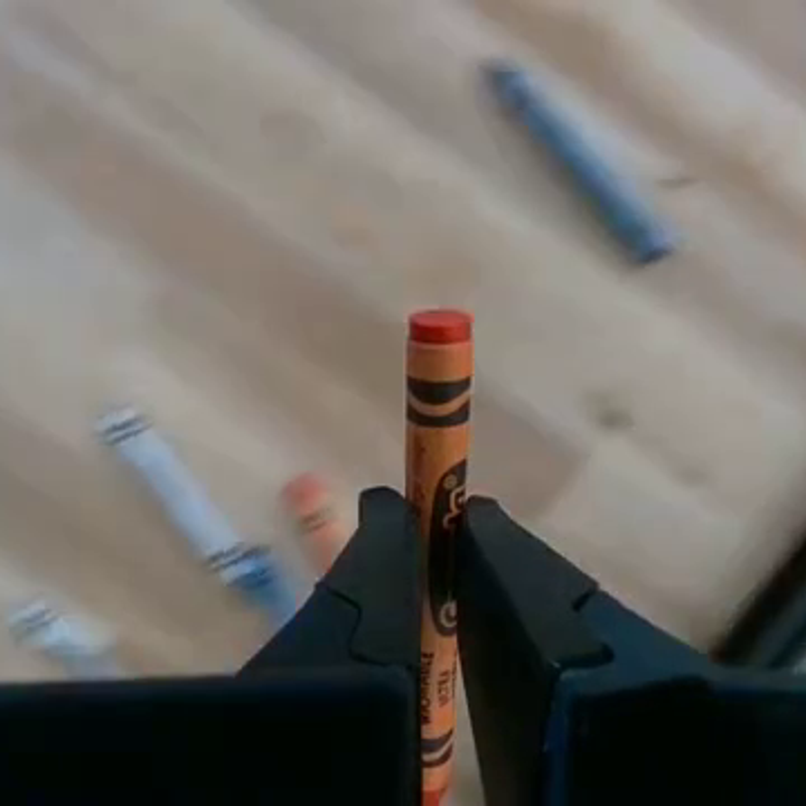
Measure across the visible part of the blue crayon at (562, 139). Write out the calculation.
Real span ≈ 9.2 cm
Edges: (496, 61), (660, 256)
Span in pixels = √((660 - 496)² + (256 - 61)²) = 255 px
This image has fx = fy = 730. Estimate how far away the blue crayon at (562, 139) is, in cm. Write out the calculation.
Distance from the camera = focal length × real span / span in pixels = 730 × 9.2 / 255 = 26.3 cm
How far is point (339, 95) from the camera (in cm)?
25.6
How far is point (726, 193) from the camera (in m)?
0.262
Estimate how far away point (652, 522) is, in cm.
28.2
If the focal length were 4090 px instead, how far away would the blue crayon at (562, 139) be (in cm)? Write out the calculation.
Distance from the camera = focal length × real span / span in pixels = 4090 × 9.2 / 255 = 147.6 cm
